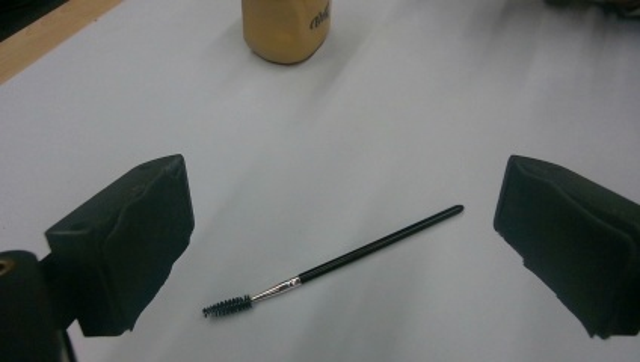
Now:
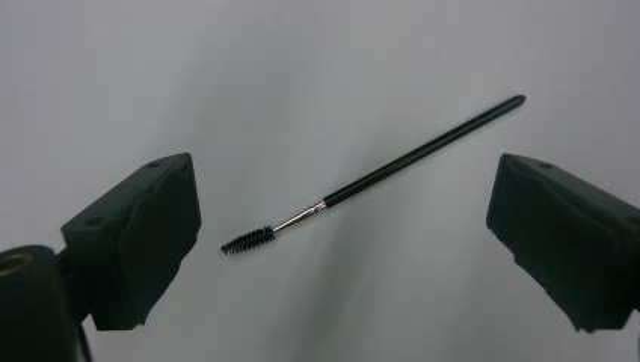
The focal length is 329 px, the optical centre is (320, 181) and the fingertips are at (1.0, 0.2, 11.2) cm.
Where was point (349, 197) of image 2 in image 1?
[322, 274]
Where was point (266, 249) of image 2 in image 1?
[244, 316]
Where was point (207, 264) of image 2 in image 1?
[187, 325]
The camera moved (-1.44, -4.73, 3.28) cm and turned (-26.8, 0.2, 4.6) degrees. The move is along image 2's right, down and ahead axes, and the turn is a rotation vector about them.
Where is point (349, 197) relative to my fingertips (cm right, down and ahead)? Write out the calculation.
In image 1: (322, 274)
Lens distortion: small
With the camera's turn undone = (322, 274) rotated by (26.8, -0.2, -4.6) degrees = (322, 117)
Disparity in y = 117 - 197 = -80 px
Pixels from centre = 117 - 181 = -64 px
Depth = (focal length · move down - pixels from centre · move ahead) / disparity = (329 · (-4.73) - (-64) · 3.28) / (-80) = (-1556.17 - (-209.92)) / (-80) = -1346.25 / (-80) = 16.8 cm
Right of the camera = (x - centre x) · depth / focal length = (349 - 320) · 16.8 / 329 = 1.5 cm
Down from the camera = (y - centre y) · depth / focal length = (197 - 181) · 16.8 / 329 = 0.8 cm
From the fingertips = (right, down, depth) - fingertips = (1.5, 0.8, 16.8) - (1.0, 0.2, 11.2) = (0.5, 0.6, 5.6) cm
Is that point where the fingertips would close? no
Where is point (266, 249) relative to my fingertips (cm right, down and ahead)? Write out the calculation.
In image 1: (244, 316)
Lens distortion: small
With the camera's turn undone = (244, 316) rotated by (26.8, -0.2, -4.6) degrees = (253, 161)
Disparity in y = 161 - 249 = -88 px
Pixels from centre = 161 - 181 = -20 px
Depth = (focal length · move down - pixels from centre · move ahead) / disparity = (329 · (-4.73) - (-20) · 3.28) / (-88) = (-1556.17 - (-65.6)) / (-88) = -1490.57 / (-88) = 16.9 cm
Right of the camera = (x - centre x) · depth / focal length = (266 - 320) · 16.9 / 329 = -2.8 cm
Down from the camera = (y - centre y) · depth / focal length = (249 - 181) · 16.9 / 329 = 3.5 cm
From the fingertips = (right, down, depth) - fingertips = (-2.8, 3.5, 16.9) - (1.0, 0.2, 11.2) = (-3.8, 3.3, 5.7) cm
Is that point where the fingertips would close? no
